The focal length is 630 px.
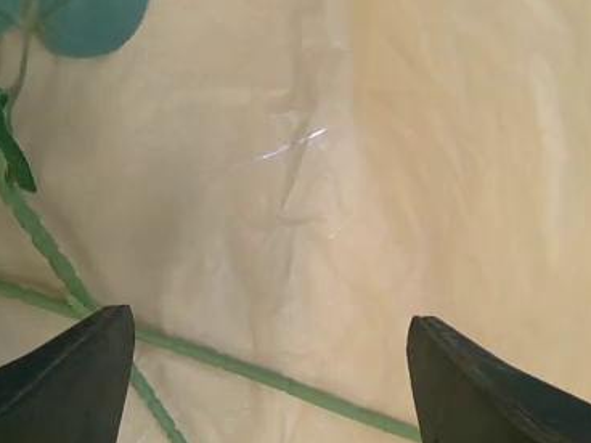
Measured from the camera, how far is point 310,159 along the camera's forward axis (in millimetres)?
245

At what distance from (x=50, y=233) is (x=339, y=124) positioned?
11.6cm

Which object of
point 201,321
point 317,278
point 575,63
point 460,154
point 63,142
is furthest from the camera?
point 575,63

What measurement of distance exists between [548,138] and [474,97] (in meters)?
0.051

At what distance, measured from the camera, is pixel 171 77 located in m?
0.218

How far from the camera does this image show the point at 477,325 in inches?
11.63

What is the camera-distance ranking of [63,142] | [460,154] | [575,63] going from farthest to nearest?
1. [575,63]
2. [460,154]
3. [63,142]

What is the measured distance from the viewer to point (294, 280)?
0.806 feet

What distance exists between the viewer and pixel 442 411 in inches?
4.53

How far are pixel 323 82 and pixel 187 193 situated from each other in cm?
6.9

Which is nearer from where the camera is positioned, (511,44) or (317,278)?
(317,278)

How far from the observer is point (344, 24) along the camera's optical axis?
0.812ft

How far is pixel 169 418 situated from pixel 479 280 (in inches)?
6.11

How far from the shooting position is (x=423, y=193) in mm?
274

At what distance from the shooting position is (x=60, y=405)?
0.322 ft

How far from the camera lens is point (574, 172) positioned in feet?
1.044

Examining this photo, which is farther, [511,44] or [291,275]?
[511,44]

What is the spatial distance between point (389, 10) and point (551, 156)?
114 mm

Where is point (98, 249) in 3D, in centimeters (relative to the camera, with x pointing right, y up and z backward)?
(-6.6, -1.0, -20.9)

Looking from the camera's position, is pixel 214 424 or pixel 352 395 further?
pixel 352 395

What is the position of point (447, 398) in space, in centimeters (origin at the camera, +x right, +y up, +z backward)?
(2.7, -3.2, -11.3)

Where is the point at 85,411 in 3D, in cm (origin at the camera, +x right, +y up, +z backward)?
(-3.8, -3.4, -11.1)

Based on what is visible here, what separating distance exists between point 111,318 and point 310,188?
0.417 ft
